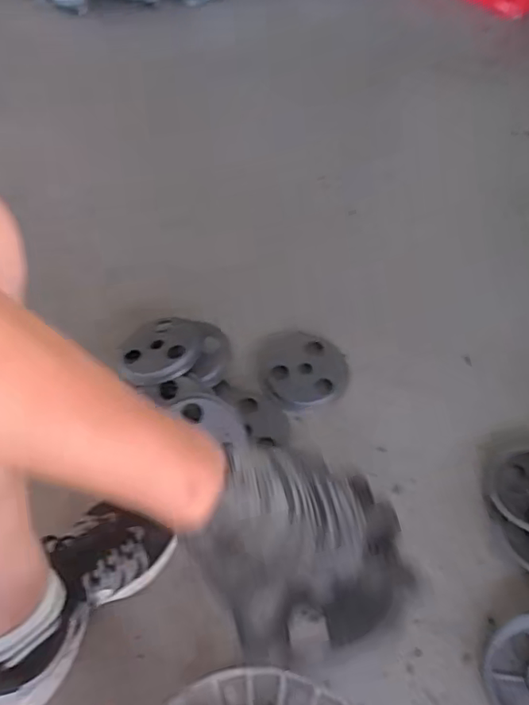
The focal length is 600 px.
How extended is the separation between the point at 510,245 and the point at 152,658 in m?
0.902

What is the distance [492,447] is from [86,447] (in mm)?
619

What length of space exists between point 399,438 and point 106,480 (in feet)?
1.806

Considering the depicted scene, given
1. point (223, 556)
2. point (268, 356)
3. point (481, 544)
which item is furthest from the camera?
point (268, 356)

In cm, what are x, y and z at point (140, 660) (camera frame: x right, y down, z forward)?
(-13.9, 34.4, 64.8)

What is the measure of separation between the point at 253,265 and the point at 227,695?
0.829 meters

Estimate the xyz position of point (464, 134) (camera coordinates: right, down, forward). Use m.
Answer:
(0.366, -0.397, 1.121)

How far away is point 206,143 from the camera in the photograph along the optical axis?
1091 mm

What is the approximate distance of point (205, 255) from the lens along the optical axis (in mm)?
1117

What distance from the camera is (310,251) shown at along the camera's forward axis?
3.747ft

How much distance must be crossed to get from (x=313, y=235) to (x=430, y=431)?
0.489 metres

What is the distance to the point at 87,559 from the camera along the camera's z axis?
2.006 ft

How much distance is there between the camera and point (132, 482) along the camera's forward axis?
12.21 inches

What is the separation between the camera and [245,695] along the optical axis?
428mm

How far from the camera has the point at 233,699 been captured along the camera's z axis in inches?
16.78

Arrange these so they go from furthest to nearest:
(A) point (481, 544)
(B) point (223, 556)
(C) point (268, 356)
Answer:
1. (C) point (268, 356)
2. (A) point (481, 544)
3. (B) point (223, 556)

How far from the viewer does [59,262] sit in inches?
42.34

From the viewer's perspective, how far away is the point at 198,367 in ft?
2.563

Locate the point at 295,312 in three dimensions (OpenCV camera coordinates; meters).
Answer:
(0.061, -0.076, 1.191)

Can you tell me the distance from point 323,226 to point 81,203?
44.9 centimetres

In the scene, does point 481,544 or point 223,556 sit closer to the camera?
point 223,556
